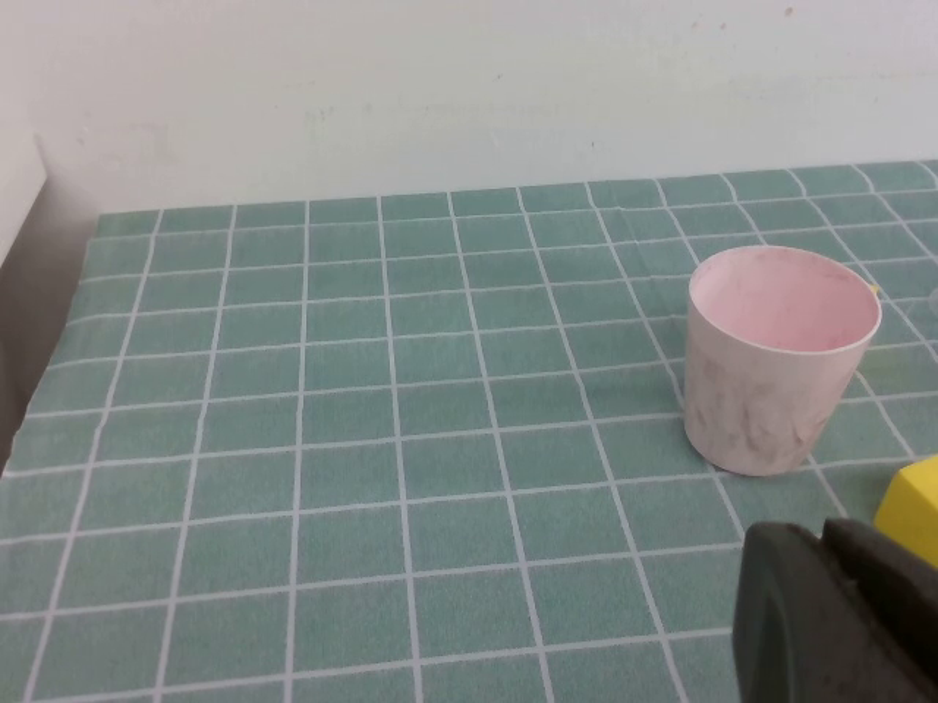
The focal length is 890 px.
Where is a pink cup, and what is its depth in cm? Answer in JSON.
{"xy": [777, 359], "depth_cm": 36.9}
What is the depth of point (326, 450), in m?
0.44
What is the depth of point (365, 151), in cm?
61.3
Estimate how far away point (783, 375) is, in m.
0.38
